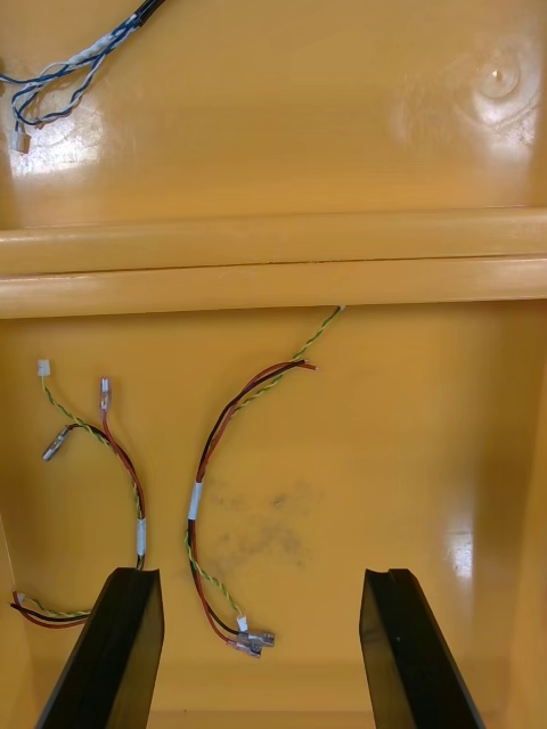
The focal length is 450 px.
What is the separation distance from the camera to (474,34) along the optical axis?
0.629 feet

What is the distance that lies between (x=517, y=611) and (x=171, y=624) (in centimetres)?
20.9

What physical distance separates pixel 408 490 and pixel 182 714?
0.211 m

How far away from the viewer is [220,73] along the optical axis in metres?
0.198

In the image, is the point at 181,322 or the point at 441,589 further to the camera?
the point at 441,589

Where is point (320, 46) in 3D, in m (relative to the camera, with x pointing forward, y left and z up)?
(0.194, -0.025, 0.139)

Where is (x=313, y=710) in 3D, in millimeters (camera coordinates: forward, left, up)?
(289, -33, -225)

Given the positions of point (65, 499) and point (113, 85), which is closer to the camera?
point (113, 85)

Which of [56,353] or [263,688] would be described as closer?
[56,353]

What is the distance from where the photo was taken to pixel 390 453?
24.3 cm

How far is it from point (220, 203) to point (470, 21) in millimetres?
132

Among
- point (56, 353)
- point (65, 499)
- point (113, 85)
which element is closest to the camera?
point (113, 85)

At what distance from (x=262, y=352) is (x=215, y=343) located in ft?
0.079

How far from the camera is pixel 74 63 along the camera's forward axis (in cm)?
19.5

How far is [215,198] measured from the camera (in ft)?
0.695

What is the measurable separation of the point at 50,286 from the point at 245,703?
28.7 cm

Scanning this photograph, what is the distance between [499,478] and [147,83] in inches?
10.48

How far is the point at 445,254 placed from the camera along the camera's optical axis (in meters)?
0.154

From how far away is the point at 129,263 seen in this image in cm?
15.8

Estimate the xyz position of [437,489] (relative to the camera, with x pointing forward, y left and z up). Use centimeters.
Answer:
(24.8, -9.6, -6.9)

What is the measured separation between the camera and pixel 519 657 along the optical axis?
27.0cm

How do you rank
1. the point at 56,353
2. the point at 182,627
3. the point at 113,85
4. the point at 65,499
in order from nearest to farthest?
1. the point at 113,85
2. the point at 56,353
3. the point at 65,499
4. the point at 182,627

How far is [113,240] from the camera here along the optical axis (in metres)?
0.156
